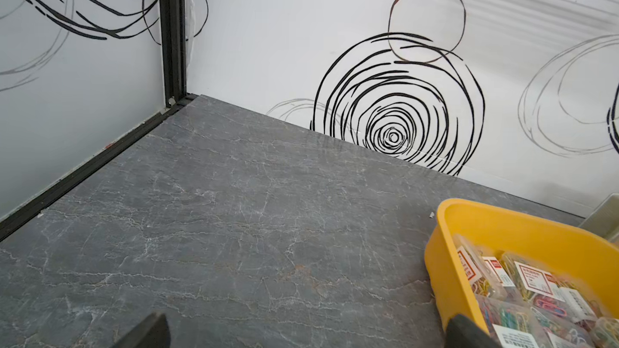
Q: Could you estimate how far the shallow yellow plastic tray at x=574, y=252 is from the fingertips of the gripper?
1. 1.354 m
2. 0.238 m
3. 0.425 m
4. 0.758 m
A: 3
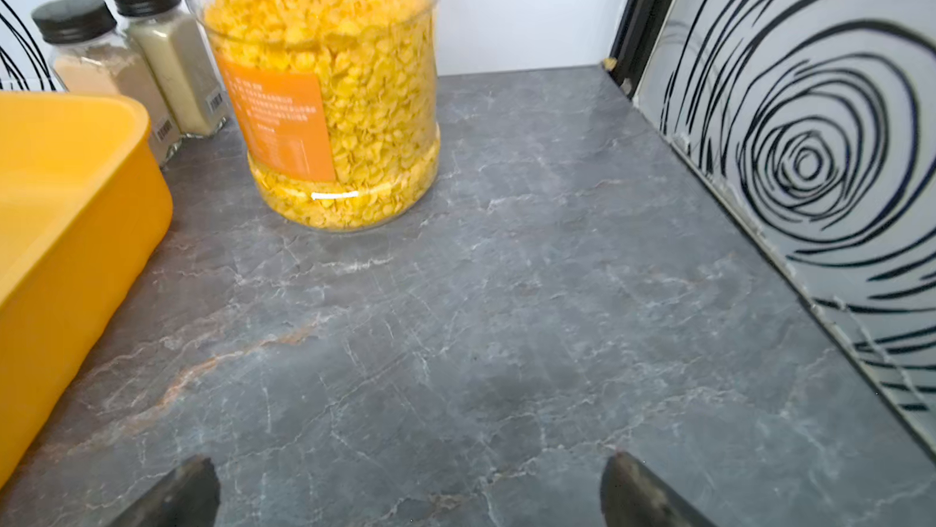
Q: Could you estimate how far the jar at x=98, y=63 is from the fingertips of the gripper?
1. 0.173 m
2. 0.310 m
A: 2
